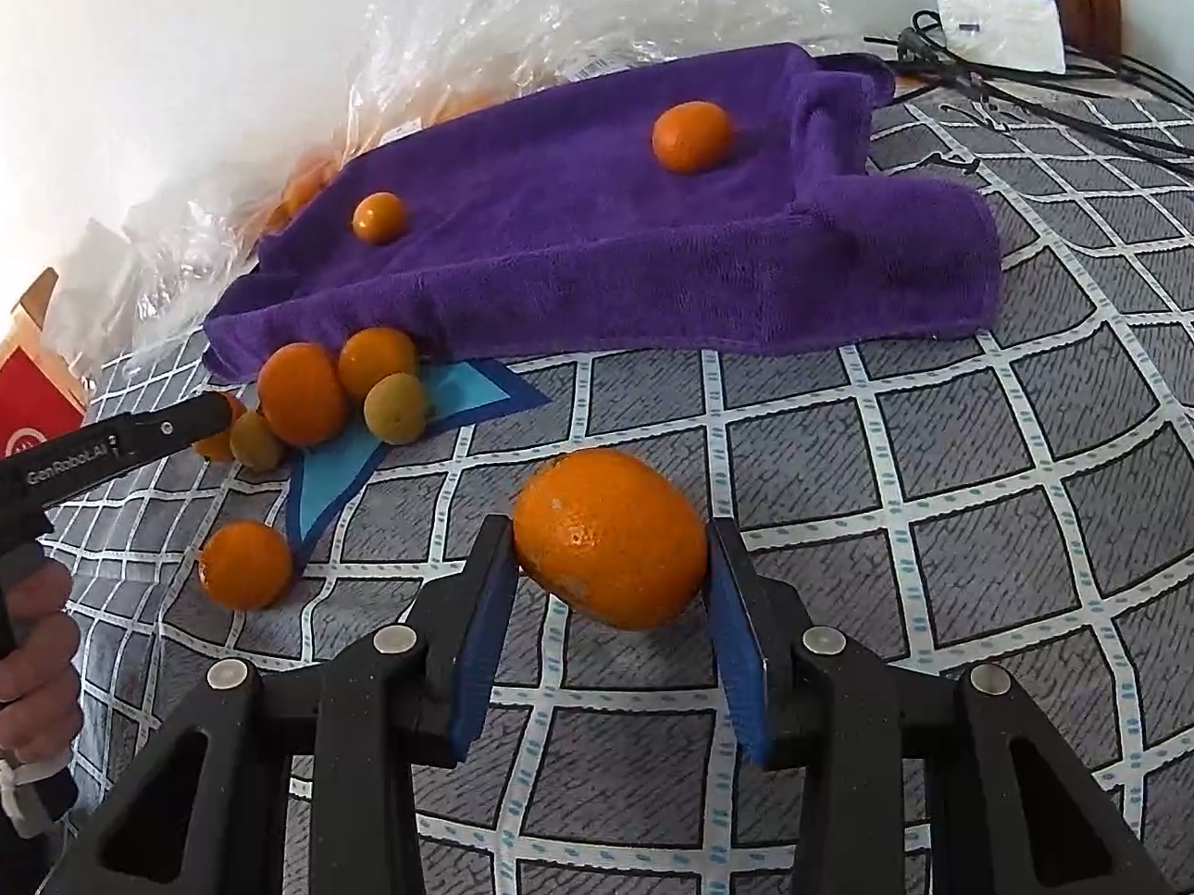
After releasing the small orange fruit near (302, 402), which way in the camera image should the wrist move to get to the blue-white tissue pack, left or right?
Right
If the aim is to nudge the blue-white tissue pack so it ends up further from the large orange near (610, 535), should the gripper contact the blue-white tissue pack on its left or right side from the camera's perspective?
Left
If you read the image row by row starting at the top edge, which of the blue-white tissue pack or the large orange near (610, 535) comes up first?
The blue-white tissue pack
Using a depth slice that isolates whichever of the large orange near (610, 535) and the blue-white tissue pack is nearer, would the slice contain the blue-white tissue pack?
No
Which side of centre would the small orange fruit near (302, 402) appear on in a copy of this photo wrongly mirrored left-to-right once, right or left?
Right
